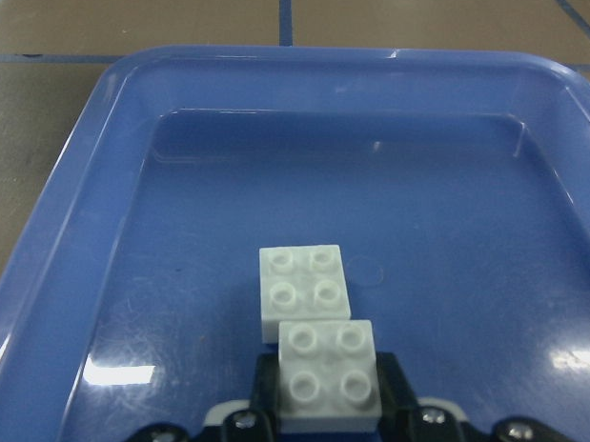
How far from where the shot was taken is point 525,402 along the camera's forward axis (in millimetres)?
157

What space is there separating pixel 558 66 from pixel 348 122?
0.122 metres

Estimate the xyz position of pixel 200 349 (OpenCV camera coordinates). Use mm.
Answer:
(-35, 48, 167)

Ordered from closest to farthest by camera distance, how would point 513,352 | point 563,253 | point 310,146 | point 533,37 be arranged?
1. point 513,352
2. point 563,253
3. point 310,146
4. point 533,37

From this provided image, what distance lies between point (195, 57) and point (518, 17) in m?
0.273

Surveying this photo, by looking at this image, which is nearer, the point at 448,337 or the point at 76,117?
the point at 448,337

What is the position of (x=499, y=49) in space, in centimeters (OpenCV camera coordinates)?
(15.0, -12.6, 32.5)

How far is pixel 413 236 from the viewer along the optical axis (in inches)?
8.07

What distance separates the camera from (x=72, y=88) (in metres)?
0.281

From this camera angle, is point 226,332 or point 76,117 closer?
point 226,332

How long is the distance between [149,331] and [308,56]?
16.9 centimetres

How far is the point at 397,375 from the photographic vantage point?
0.139m

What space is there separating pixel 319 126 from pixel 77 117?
14.3cm

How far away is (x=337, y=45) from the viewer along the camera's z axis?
0.323 m

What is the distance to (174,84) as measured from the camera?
0.255 m

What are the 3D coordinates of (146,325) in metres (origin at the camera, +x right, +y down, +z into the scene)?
(-0.058, 0.041, 0.172)

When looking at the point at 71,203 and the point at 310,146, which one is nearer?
the point at 71,203

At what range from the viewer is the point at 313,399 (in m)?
0.133

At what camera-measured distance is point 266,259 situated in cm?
17.0

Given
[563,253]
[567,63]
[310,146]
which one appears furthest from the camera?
[567,63]

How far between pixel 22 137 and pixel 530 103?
29.1cm

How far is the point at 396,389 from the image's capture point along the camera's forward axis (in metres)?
0.130

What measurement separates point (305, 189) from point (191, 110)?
92mm
